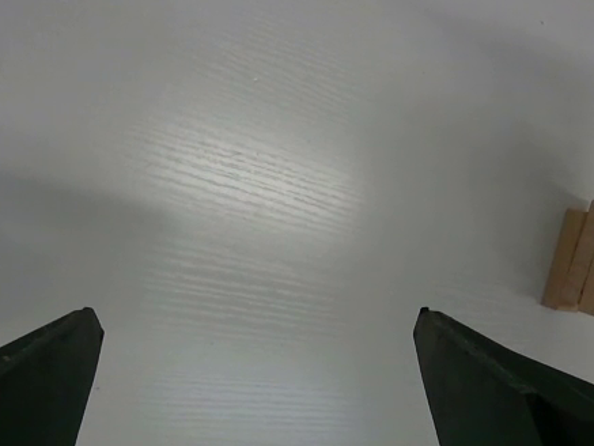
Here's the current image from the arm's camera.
Less than 0.6 meters from the camera: is that where the surface at (287, 283) is? Write 1 for yes and 0 for no. -> 1
Less than 0.1 meters from the camera: is that where the surface at (105, 136) is? Write 1 for yes and 0 for no. -> 0
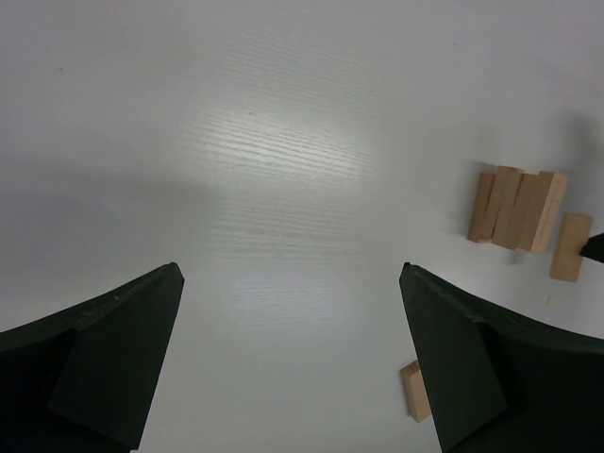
Less than 0.3 meters from the camera: is that where the surface at (399, 310) is? Write 1 for yes and 0 for no. -> 0
Less than 0.47 meters from the camera: is that where the surface at (210, 363) is? Write 1 for yes and 0 for no. -> 1
